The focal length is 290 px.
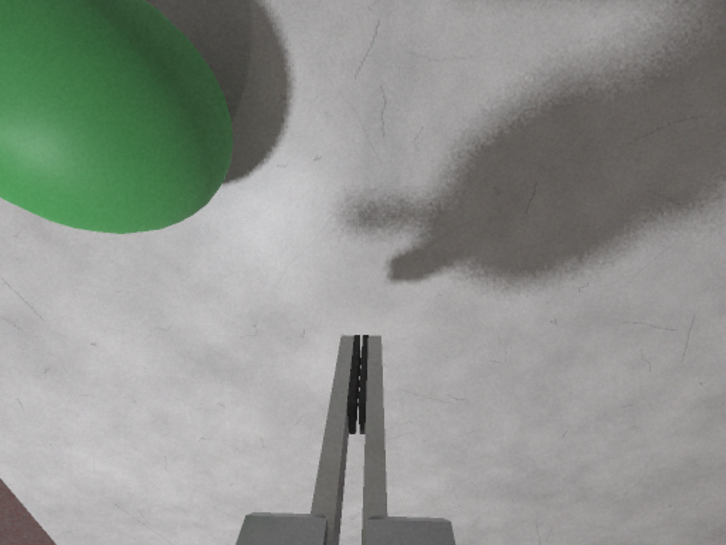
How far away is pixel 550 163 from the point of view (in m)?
0.123

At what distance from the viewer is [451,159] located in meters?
0.122

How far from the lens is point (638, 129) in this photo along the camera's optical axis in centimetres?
11.7

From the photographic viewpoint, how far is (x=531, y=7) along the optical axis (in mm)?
100

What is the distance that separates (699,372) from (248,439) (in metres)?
0.293

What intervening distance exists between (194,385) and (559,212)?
0.736 ft

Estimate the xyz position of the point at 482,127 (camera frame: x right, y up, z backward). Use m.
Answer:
(0.048, 0.058, -0.117)

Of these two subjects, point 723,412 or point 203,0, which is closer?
point 203,0

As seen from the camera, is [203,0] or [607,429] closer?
[203,0]

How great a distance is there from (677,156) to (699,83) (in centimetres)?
2.6

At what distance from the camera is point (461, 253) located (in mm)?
141

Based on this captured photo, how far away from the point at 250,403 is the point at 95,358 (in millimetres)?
94

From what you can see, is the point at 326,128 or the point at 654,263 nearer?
the point at 326,128

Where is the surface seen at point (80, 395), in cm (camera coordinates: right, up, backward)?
(-18.2, -7.9, -18.7)

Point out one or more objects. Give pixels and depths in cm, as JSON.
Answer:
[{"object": "ball", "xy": [107, 115], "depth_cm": 6.2}]

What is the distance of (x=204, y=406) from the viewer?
192mm

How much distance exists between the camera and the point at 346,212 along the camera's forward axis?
13.2 cm

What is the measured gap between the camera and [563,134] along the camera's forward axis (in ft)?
0.386
